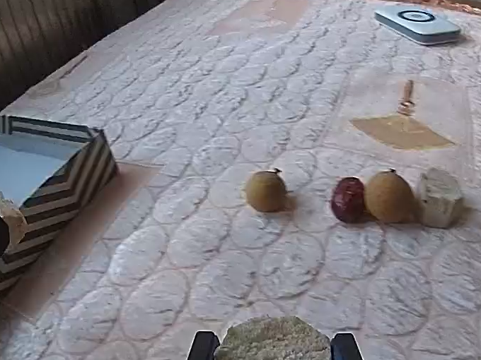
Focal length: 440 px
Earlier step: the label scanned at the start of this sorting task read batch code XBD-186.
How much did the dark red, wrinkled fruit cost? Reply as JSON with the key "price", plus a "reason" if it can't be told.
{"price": null, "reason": "The photo doesn't show what the fruit cost."}
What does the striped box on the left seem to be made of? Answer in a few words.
Cardboard, by the look of it
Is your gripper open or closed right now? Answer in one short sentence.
My gripper is partly open, with a pale, rough chunk between its fingers.
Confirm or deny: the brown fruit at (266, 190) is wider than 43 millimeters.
Nope
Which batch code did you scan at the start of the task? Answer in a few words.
Batch code XBD-186
